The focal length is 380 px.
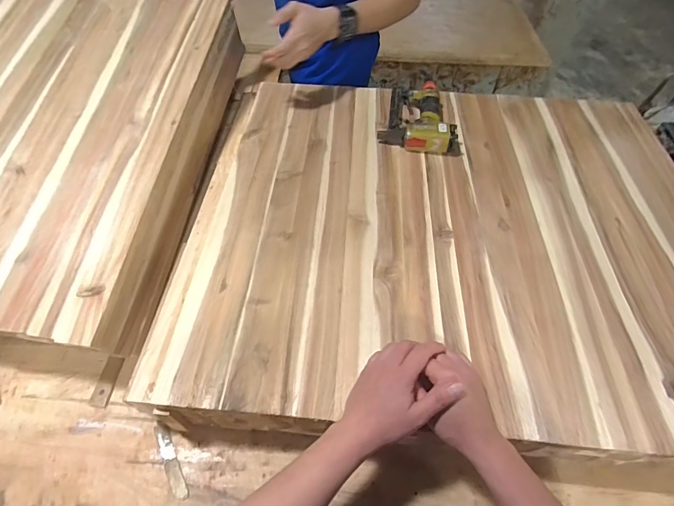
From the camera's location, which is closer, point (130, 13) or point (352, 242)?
point (352, 242)

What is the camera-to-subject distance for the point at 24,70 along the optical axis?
0.688m

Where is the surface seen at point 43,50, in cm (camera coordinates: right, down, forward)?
(-55.8, -38.4, 70.5)

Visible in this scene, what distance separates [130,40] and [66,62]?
12.2cm

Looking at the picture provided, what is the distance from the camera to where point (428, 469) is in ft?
1.759

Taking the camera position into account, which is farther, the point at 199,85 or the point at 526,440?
the point at 199,85

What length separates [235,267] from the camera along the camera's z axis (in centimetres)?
57.0

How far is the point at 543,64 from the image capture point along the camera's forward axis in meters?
1.569

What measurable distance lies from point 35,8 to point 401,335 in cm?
95.2

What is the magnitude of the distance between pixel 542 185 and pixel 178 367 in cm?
64.9

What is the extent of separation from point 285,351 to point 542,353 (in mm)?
332

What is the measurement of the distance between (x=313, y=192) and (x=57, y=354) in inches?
19.48

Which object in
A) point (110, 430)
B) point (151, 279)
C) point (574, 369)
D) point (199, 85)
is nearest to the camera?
point (574, 369)

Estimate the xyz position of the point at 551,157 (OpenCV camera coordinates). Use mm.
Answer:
(398, -179, 718)

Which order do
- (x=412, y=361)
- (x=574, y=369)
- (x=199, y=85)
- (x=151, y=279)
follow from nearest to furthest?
(x=412, y=361)
(x=574, y=369)
(x=151, y=279)
(x=199, y=85)

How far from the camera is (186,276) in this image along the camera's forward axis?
586 mm

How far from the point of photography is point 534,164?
0.707 m

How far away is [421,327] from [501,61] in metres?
1.474

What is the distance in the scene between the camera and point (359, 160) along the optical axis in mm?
712

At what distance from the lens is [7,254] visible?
0.546 meters

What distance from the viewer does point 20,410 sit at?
1.846 feet

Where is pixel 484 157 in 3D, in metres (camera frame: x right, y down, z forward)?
(0.275, -0.180, 0.719)

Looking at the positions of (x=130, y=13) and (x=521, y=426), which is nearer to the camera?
(x=521, y=426)
